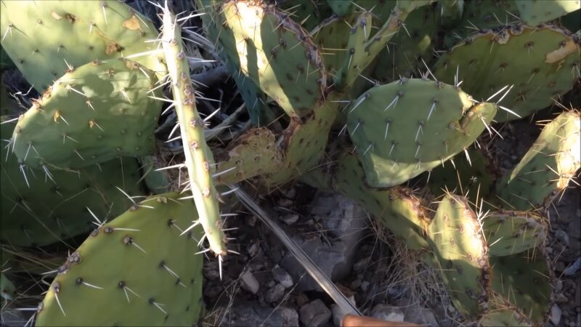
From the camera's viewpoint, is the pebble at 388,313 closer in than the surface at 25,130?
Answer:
No.
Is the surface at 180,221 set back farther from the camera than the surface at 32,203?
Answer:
No.
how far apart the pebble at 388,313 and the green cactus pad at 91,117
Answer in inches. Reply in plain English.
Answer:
Straight-line distance, the pebble at 388,313 to the green cactus pad at 91,117: 17.2 inches.
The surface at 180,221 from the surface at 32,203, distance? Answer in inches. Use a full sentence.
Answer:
The Euclidean distance from the surface at 180,221 to the surface at 32,203 measures 9.3 inches.
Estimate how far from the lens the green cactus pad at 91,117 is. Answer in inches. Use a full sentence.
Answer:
From the look of it, the green cactus pad at 91,117 is 33.2 inches from the camera.
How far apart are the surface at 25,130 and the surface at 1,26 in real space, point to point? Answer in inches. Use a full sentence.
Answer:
Measured in 3D, the distance from the surface at 25,130 to the surface at 1,26 is 5.8 inches.
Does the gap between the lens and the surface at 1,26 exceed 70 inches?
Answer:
No.
